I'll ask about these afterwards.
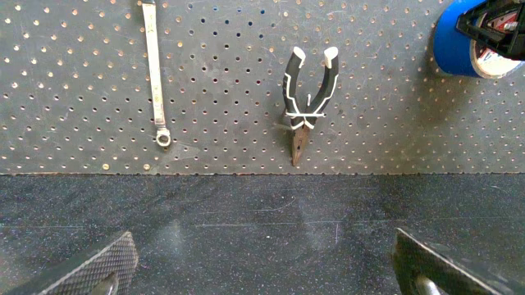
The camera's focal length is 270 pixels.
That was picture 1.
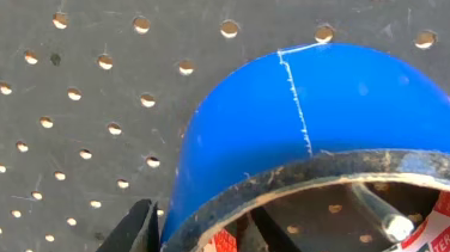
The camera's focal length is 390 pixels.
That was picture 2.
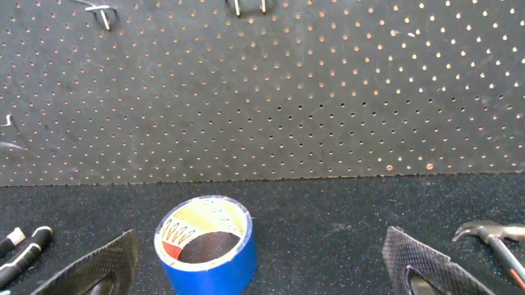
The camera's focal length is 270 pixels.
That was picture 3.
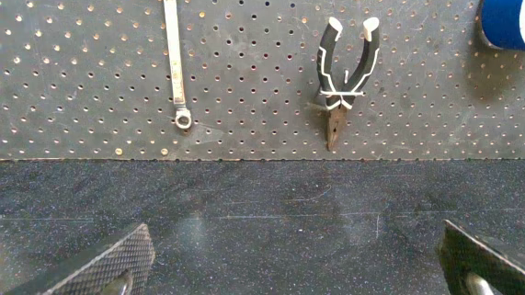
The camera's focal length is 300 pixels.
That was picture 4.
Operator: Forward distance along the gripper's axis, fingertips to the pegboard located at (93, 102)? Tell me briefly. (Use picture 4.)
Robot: It's 219 millimetres.
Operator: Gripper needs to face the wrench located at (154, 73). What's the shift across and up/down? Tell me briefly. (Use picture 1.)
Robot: Go 133 millimetres left and 14 millimetres up.
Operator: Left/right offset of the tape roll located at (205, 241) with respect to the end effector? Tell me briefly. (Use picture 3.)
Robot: I'd say 64 millimetres left.
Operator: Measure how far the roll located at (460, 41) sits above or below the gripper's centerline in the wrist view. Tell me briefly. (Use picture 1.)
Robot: That's 50 millimetres up, gripper frame.
